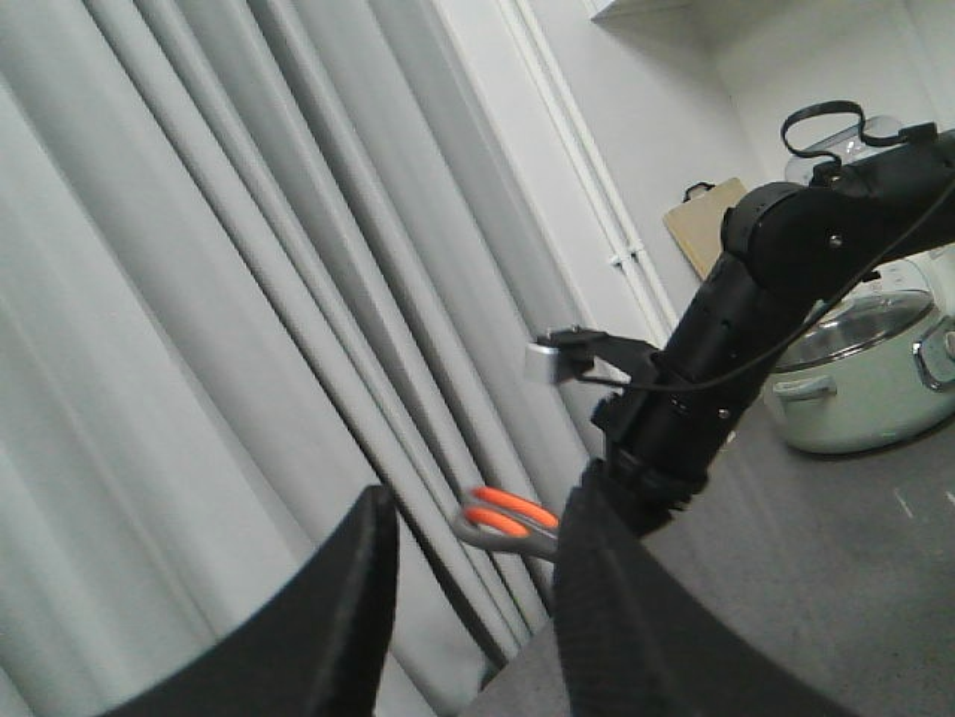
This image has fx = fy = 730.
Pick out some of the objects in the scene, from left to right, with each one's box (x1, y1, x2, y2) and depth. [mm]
gray curtain: [0, 0, 592, 717], 808 mm
wooden cutting board: [664, 178, 746, 278], 1363 mm

